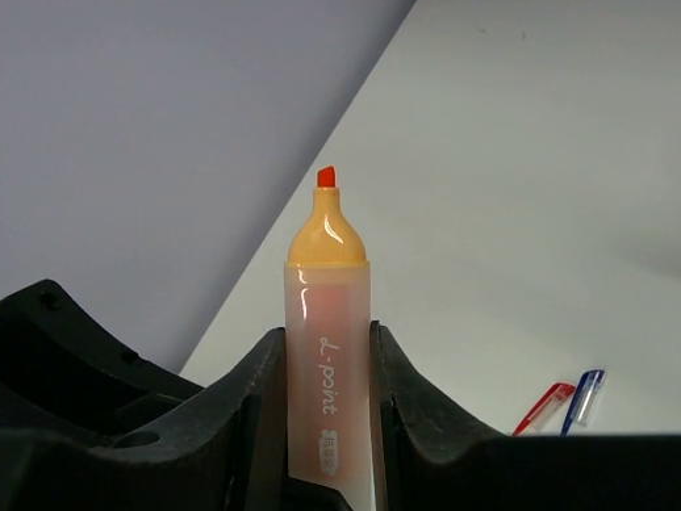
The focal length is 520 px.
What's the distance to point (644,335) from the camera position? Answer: About 12.3 inches from the camera.
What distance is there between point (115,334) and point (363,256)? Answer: 20.2 inches or so.
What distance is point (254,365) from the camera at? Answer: Depth: 4.4 inches.
